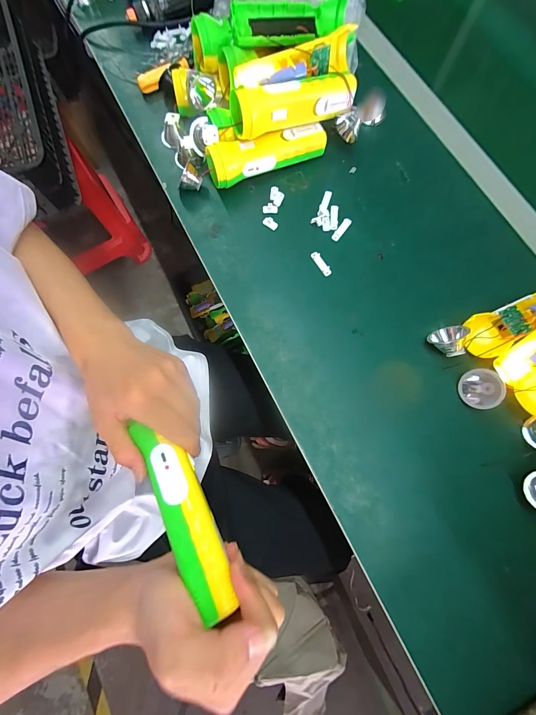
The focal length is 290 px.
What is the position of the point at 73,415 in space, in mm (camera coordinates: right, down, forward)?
(-184, 55, 274)

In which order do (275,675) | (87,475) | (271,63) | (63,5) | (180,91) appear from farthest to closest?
(275,675), (63,5), (180,91), (271,63), (87,475)

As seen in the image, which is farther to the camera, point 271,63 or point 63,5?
point 63,5

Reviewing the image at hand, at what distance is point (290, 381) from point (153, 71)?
0.52 meters

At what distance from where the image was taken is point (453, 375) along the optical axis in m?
0.34

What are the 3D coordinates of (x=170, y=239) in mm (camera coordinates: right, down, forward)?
(-437, -526, 1293)

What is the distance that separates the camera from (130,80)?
1.533ft

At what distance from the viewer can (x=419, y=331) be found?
1.181 ft

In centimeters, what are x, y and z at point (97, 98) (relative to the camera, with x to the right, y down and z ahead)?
(-66.4, -100.4, 112.8)

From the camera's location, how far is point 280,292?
382 mm

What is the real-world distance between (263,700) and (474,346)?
1.28 meters

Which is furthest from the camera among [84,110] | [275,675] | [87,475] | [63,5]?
[84,110]

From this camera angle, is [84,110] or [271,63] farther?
[84,110]

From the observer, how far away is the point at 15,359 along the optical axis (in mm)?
218

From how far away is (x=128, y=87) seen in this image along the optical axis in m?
0.47

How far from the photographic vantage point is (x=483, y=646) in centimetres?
29.4

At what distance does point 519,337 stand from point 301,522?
0.42 m

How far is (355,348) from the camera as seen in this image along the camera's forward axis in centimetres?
36.1

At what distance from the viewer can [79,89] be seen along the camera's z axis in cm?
112.3

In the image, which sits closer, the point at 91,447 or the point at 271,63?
the point at 91,447

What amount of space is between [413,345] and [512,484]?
0.598 ft

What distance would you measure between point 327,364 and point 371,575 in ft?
0.75

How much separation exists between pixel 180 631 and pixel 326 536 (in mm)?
399
